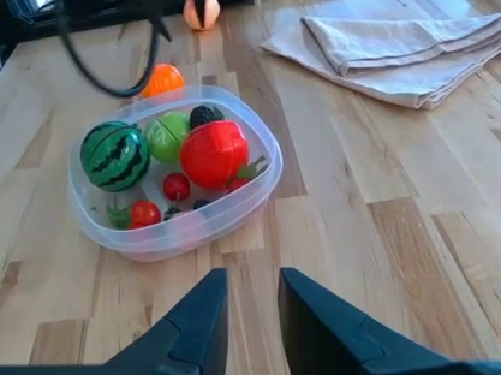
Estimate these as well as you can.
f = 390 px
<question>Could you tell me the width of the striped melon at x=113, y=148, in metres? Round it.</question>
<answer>about 0.05 metres</answer>
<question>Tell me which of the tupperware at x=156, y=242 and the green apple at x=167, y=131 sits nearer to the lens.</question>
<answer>the tupperware</answer>
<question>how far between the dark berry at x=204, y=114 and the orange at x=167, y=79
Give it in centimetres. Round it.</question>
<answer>about 13 centimetres</answer>
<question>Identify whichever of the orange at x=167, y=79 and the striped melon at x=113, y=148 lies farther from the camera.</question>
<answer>the orange</answer>
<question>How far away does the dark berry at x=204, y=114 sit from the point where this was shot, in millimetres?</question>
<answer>about 334 millimetres</answer>
